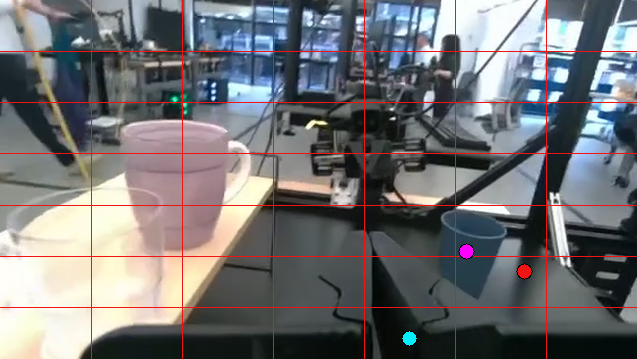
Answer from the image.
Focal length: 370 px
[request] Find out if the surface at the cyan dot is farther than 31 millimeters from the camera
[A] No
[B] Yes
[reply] [B] Yes
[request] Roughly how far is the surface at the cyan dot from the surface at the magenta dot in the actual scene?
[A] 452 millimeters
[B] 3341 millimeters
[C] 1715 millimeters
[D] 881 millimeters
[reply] [A] 452 millimeters
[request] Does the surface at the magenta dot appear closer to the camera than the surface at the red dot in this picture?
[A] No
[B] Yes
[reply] [B] Yes
